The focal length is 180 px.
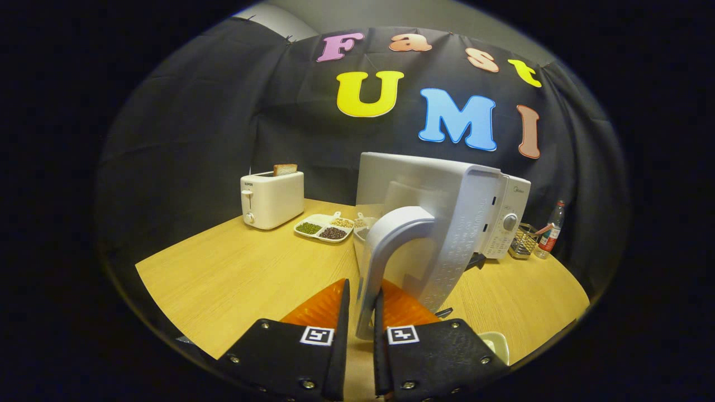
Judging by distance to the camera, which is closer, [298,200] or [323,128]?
[298,200]

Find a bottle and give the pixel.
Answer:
(552,234)

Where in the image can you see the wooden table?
[234, 279]

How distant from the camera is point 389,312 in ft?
0.293

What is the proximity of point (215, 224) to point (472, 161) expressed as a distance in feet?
3.867

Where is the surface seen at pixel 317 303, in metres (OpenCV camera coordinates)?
(-0.028, 0.068, 0.097)

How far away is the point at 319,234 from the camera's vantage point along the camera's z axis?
47.1 centimetres

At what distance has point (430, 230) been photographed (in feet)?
0.349

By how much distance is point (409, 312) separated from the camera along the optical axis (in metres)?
0.087

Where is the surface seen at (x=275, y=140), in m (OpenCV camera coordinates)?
(-0.430, -0.384, 0.778)

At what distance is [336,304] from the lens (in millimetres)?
97

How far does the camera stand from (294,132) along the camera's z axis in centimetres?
76.3

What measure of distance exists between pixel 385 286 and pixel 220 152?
0.870 metres

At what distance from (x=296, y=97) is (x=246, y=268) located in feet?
2.925

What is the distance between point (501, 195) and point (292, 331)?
432 millimetres

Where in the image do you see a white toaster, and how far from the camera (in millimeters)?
(272, 197), 443 millimeters

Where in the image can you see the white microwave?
(505, 220)

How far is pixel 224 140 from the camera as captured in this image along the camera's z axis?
1.925ft

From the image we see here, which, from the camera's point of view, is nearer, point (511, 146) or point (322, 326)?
point (322, 326)

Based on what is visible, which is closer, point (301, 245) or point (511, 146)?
point (301, 245)

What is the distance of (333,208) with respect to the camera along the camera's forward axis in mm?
711
